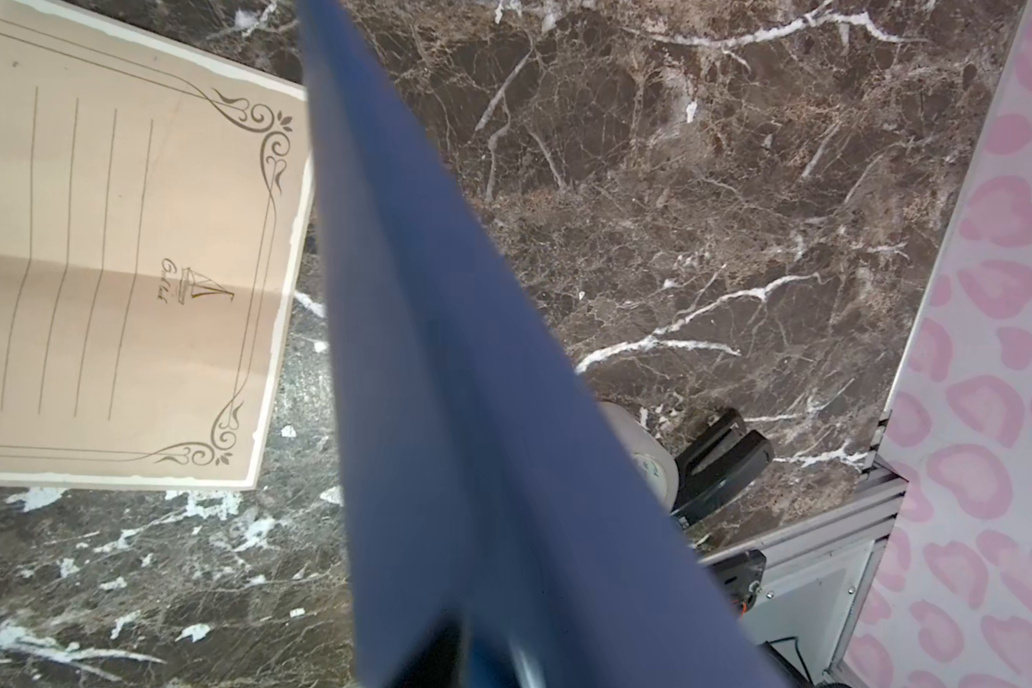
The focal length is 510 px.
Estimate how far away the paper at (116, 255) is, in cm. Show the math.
Real size ≈ 18.4 cm
Edge pixels: (116, 486), (118, 23)
Apparent size = √((118 - 116)² + (486 - 23)²) = 463 px
Depth = focal length × real size / apparent size = 510 × 18.4 / 463 = 20.3 cm
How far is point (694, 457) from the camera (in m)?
0.399
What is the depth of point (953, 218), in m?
0.461
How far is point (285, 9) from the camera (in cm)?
21.1
